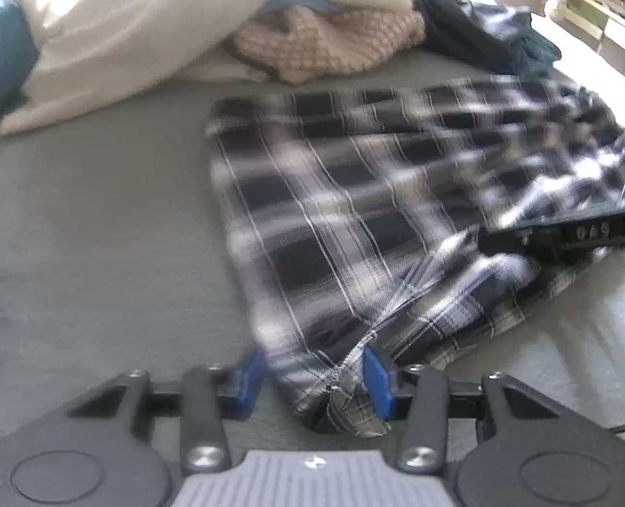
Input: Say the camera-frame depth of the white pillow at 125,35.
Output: Estimated at 30.0 cm.
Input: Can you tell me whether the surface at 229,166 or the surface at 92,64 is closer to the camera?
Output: The surface at 229,166 is closer.
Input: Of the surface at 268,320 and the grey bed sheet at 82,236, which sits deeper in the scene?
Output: The grey bed sheet at 82,236 is further.
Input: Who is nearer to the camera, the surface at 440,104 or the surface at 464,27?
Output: I'd say the surface at 440,104.
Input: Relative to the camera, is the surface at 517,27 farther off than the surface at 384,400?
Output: Yes
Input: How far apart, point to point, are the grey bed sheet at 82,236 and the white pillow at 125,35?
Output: My estimate is 22.9 cm.
